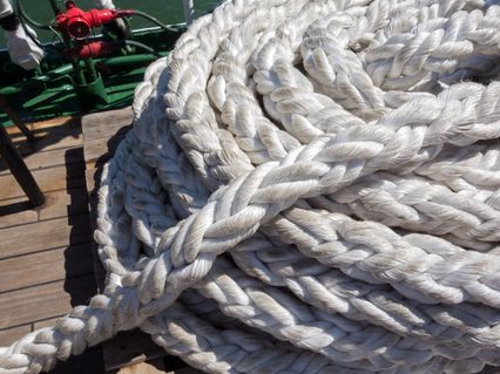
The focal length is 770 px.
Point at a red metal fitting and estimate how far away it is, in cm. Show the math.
Position in the image: (89, 51)
Endpoints: (65, 54), (115, 46)
Apparent size = sqrt((115 - 65)^2 + (54 - 46)^2) = 51 px
Real size ≈ 16.0 cm
Distance from the camera = focal length * real size / apparent size = 770 * 16.0 / 51 = 241.6 cm
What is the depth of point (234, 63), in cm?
168.7
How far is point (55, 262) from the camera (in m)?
1.891
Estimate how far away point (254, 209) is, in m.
1.445
